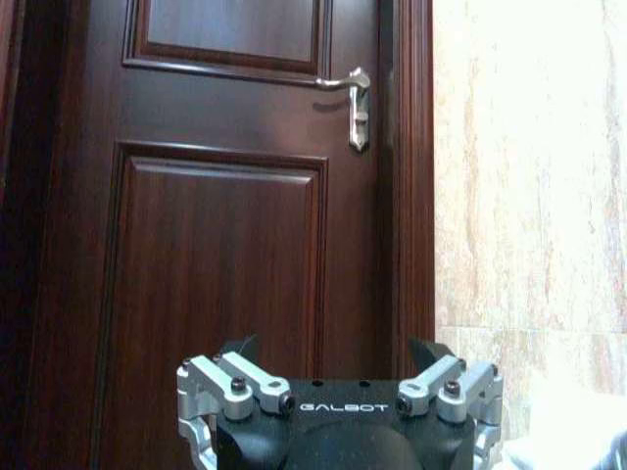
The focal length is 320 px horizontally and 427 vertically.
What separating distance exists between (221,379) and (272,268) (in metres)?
0.499

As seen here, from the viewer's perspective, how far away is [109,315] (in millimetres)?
595

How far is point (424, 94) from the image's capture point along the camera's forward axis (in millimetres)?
592

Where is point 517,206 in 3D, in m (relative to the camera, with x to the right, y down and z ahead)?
(0.377, -0.045, 0.609)

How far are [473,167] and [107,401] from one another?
0.755 m

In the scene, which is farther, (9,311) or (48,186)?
(48,186)

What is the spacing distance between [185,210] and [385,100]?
43.5 centimetres

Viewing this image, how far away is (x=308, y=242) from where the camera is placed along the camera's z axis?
655 millimetres

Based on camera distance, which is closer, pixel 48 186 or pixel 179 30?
pixel 48 186

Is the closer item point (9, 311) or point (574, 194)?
point (9, 311)

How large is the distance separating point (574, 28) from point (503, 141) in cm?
25.9

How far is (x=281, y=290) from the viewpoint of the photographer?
64.1 cm

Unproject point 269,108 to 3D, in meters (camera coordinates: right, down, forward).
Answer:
(-0.103, -0.203, 0.670)

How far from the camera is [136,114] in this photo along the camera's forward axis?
0.634 meters

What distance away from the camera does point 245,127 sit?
660mm

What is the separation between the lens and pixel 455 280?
1.898ft

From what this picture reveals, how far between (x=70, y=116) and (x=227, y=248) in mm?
356

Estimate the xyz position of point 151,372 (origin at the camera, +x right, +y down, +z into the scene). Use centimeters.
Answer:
(-31.5, 19.0, 59.9)

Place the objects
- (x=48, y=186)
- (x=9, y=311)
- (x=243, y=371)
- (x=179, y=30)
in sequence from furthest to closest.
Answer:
(x=179, y=30)
(x=48, y=186)
(x=9, y=311)
(x=243, y=371)

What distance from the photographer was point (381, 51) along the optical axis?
686 millimetres

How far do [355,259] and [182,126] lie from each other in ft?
1.322

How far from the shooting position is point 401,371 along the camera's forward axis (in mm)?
547

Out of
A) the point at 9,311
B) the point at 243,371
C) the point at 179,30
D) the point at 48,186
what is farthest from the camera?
the point at 179,30
